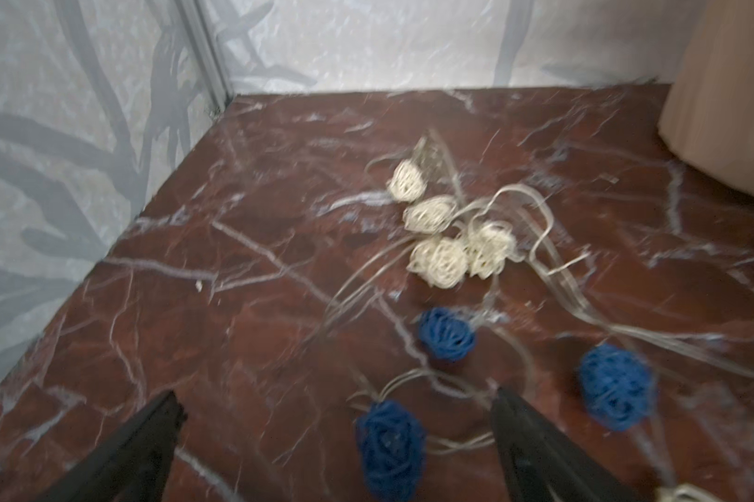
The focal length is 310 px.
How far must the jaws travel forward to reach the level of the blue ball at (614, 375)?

Approximately 3.1 cm.

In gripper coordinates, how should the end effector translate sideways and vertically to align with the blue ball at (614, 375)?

Right: 12.2 cm and down: 2.6 cm.

